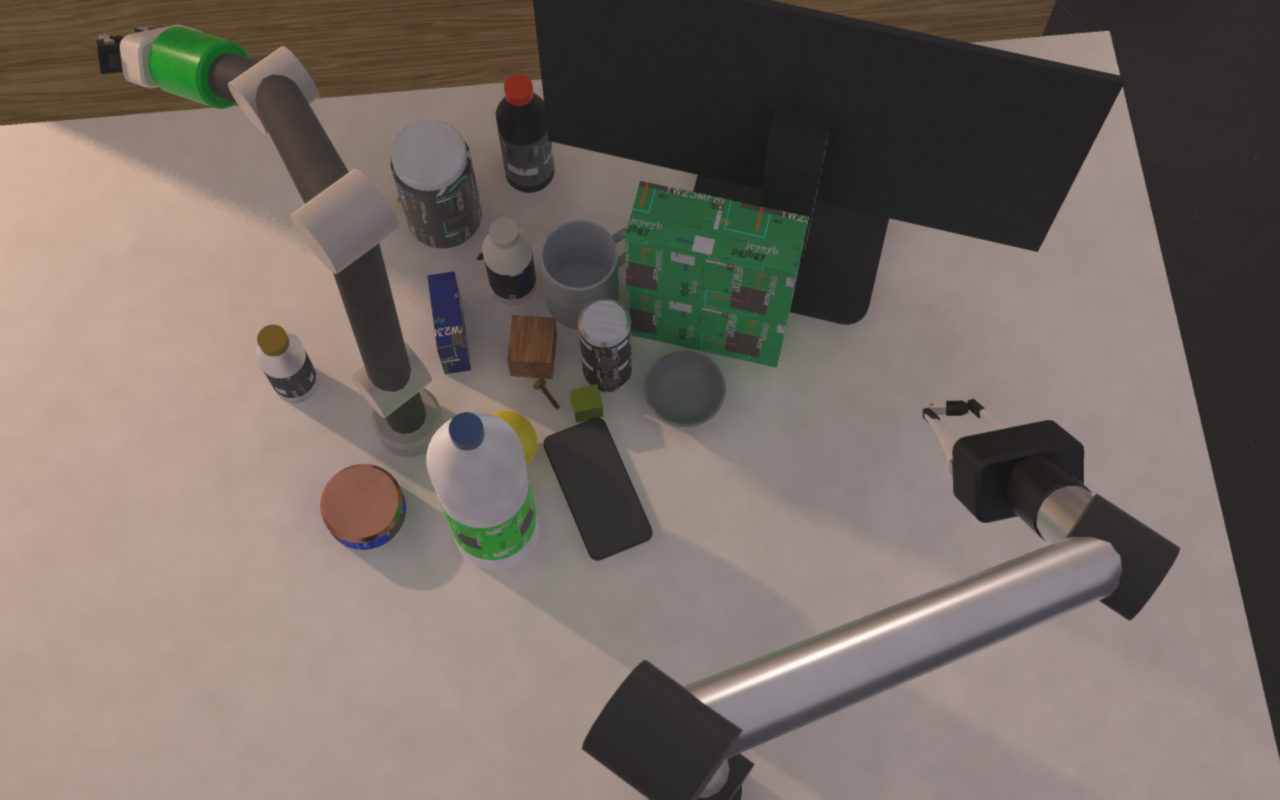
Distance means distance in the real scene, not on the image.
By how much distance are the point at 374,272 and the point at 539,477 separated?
0.474 m

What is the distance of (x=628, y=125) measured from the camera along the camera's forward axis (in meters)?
1.660

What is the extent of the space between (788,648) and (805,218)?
648 mm

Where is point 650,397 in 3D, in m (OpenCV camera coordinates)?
(0.011, -0.003, 1.728)

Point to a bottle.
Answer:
[509,262]

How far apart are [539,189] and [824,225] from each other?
0.322 meters

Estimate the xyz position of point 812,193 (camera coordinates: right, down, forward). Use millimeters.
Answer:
(173, -208, 1638)

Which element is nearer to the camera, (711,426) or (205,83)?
(205,83)

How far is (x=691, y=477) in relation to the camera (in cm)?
171.6

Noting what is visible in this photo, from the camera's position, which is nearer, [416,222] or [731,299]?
[731,299]

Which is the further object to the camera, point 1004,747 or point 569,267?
point 569,267

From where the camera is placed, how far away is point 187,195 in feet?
6.025

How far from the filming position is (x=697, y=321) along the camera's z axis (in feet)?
5.562

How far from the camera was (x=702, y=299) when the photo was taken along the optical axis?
1641 millimetres

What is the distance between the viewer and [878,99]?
1499 mm

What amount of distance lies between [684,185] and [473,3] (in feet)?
1.310

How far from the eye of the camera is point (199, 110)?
1.876m

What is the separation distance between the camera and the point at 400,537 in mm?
1694
